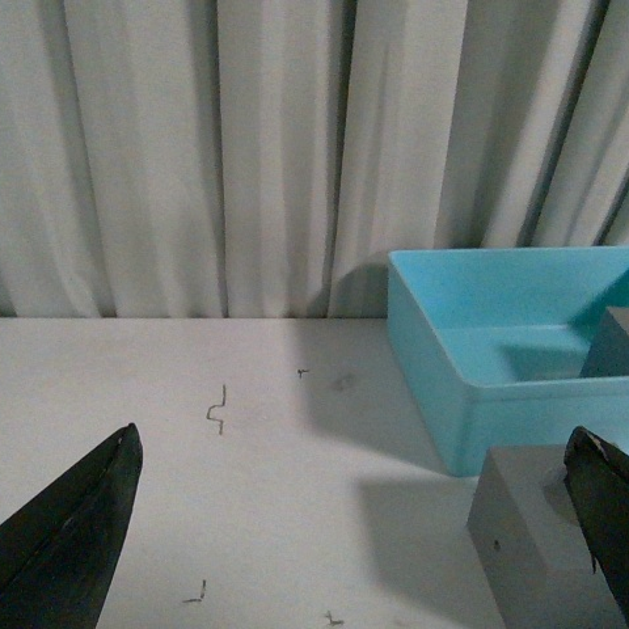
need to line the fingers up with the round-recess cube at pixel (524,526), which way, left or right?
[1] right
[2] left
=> 1
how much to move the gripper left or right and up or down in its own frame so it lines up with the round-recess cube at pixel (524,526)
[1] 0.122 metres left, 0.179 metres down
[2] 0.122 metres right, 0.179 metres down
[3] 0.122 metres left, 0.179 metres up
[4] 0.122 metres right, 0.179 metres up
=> 2
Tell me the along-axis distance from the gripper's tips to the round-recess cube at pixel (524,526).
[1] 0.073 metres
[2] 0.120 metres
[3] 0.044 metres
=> 2
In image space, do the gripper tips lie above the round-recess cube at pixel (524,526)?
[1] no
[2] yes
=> 2
